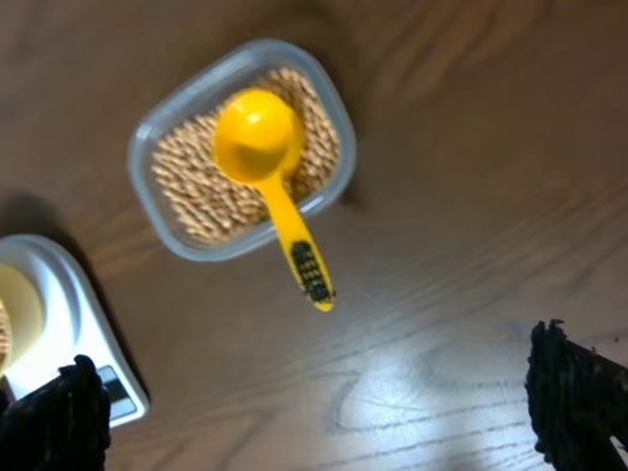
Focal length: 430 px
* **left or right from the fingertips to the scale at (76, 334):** left
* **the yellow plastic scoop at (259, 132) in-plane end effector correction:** 3 centimeters left, 1 centimeter up
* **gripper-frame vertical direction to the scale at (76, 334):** down
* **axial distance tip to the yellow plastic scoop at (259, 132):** 23 centimeters
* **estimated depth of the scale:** 41 centimeters
